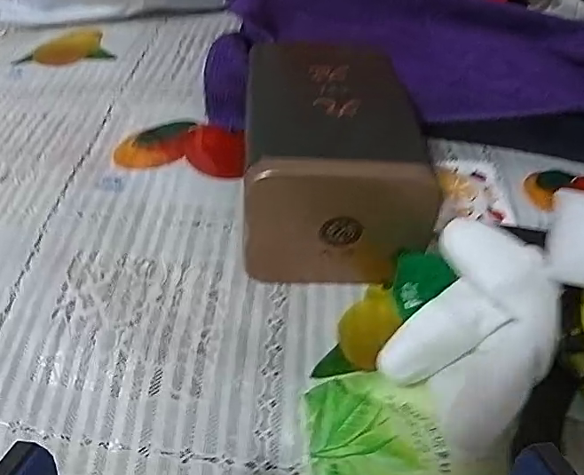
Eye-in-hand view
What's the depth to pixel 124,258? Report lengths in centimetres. 25 centimetres
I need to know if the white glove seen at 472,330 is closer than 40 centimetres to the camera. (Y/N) Y
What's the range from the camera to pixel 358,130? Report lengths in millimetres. 228 millimetres
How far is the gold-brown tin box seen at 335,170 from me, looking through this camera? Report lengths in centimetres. 21 centimetres
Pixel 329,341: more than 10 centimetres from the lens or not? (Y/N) Y
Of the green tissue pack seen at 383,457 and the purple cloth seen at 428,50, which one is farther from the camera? The purple cloth
